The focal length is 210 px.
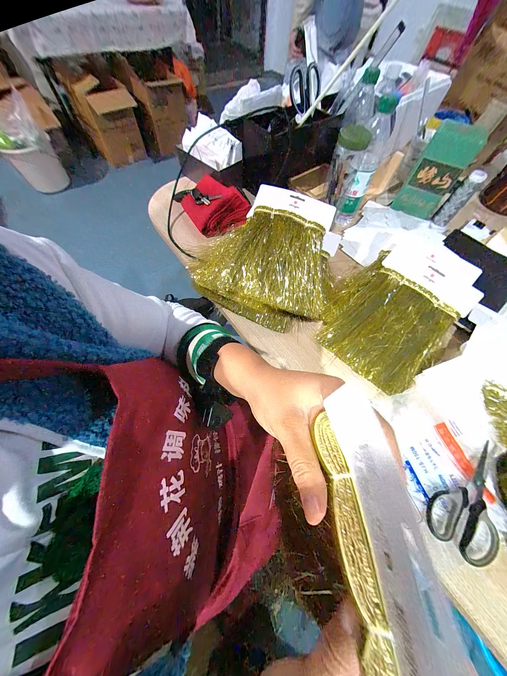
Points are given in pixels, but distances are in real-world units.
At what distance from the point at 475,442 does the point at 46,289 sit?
0.535 meters

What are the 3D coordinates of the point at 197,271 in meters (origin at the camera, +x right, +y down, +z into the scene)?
(-0.122, -0.146, 0.467)

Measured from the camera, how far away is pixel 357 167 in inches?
17.60

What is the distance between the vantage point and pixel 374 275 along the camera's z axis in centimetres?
40.2

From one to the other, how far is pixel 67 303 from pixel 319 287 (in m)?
0.380

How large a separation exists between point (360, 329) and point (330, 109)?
597 millimetres

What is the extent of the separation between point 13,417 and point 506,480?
0.537m

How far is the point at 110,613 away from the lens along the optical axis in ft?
0.442

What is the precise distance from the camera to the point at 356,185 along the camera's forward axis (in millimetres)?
478

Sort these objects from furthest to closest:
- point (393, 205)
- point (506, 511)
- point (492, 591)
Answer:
point (393, 205) > point (506, 511) > point (492, 591)

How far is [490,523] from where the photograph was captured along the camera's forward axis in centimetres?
27.5

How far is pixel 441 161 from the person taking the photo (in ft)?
1.564

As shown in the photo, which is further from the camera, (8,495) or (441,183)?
(441,183)

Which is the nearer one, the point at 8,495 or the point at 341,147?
the point at 8,495

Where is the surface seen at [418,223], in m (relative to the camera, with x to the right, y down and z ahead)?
(0.422, -0.295, 0.547)

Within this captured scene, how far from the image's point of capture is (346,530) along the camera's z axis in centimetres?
12.8

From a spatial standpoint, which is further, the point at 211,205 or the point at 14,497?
the point at 211,205

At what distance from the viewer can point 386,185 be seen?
2.041 feet

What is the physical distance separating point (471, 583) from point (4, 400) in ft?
1.663

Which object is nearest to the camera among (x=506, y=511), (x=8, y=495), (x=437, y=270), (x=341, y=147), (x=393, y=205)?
(x=8, y=495)

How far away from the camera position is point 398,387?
35.7 centimetres

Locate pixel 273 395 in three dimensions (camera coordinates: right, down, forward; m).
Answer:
(0.017, 0.050, 0.186)

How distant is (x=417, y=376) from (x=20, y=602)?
0.488 meters
